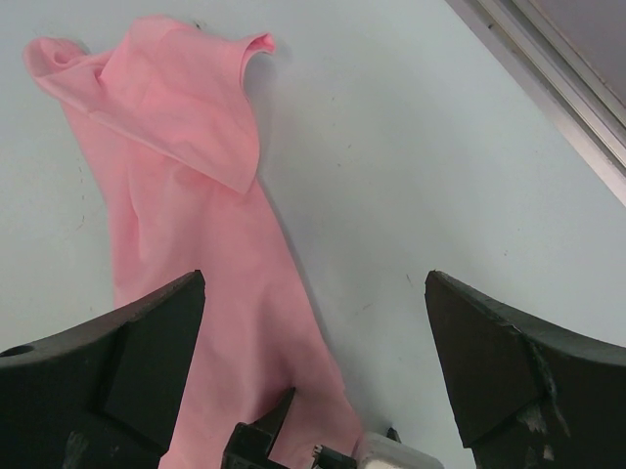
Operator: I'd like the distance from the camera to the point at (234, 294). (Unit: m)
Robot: Estimated at 0.327 m.
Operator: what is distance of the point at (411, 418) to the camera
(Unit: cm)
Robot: Maybe 31.1 cm.
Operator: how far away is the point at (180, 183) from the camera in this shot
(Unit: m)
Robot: 0.337 m.
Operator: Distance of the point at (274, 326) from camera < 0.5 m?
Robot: yes
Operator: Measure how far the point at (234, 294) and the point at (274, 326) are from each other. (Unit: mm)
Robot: It comes to 44 mm.
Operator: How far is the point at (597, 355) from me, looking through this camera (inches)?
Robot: Estimated at 2.7 in.
